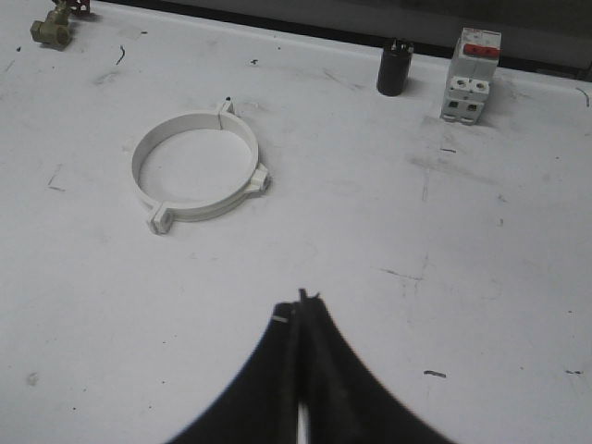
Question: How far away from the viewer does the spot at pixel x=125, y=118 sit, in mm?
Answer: 476 mm

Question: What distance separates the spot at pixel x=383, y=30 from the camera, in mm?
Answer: 522 mm

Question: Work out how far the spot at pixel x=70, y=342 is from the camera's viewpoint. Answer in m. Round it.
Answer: 0.35 m

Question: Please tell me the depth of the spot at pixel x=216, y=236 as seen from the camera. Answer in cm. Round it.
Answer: 40 cm

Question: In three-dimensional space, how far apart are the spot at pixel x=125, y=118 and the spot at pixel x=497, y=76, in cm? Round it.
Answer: 40 cm

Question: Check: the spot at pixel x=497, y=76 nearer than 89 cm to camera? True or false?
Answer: true

